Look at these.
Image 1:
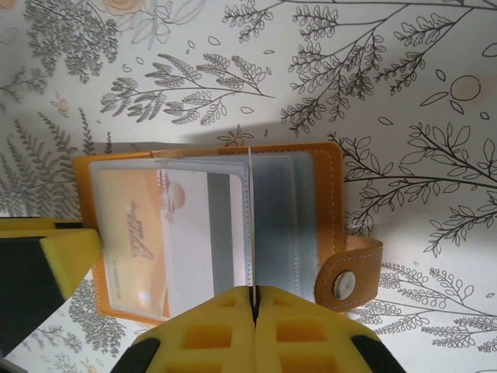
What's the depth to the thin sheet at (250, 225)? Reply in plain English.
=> Its depth is about 5.0 in.
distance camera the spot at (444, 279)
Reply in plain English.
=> It's 4.8 in away.
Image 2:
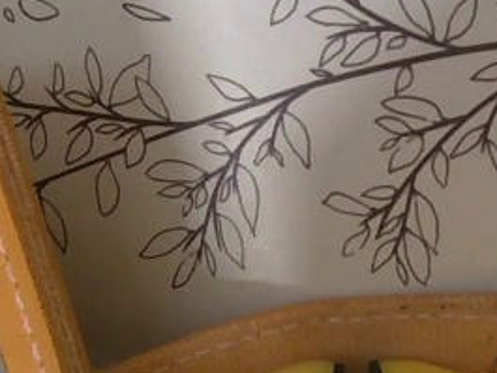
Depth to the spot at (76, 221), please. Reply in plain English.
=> Close to 4.0 in.
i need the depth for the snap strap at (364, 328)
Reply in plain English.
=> It's about 3.6 in away.
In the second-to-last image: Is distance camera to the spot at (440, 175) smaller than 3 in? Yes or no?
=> No
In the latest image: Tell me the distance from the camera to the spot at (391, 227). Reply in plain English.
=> Depth: 3.4 in.
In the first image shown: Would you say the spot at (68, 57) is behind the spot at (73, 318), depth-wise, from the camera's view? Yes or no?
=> No
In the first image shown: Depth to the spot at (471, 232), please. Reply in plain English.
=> I'd estimate 4.5 in.
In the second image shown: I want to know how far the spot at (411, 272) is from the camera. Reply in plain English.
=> I'd say 3.5 in.
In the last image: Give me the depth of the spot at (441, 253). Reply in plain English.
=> It's 3.4 in away.
